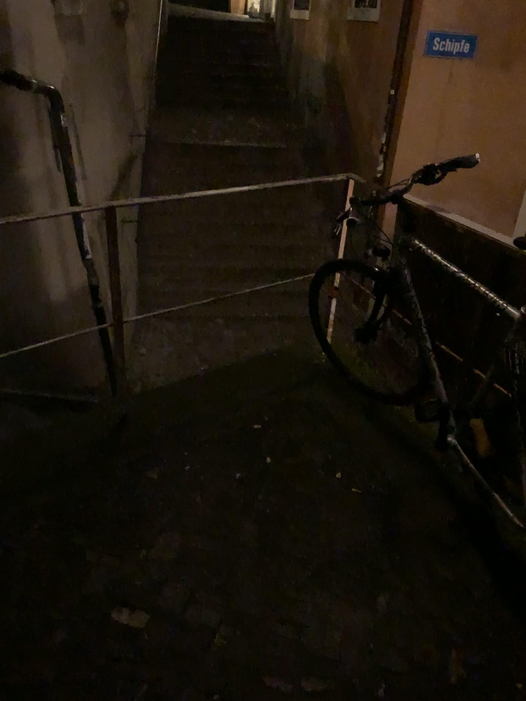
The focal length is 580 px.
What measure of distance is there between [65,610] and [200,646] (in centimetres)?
39

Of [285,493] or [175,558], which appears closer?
[175,558]

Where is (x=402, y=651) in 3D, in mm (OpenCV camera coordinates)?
(379, 833, 1571)

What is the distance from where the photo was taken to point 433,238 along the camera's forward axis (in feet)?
7.11

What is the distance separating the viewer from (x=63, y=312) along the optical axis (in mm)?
3912

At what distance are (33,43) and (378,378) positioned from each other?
2.73m

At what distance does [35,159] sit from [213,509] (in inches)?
95.5

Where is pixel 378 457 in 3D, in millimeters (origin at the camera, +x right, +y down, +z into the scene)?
(461, 455, 2316)

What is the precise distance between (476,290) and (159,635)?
1.31 m

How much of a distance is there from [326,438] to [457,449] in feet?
2.17

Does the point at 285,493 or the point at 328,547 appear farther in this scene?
the point at 285,493

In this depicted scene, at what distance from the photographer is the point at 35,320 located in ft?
12.1

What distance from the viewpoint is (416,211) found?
2.23 metres

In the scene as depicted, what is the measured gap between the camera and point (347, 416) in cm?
256

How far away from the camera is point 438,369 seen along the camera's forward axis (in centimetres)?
202

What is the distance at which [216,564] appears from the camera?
179 cm

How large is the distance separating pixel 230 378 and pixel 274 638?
138 centimetres

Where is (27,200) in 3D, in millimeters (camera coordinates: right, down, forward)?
(-1350, -824, 3357)

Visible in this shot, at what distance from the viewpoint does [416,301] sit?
2283mm

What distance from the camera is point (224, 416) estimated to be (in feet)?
8.22
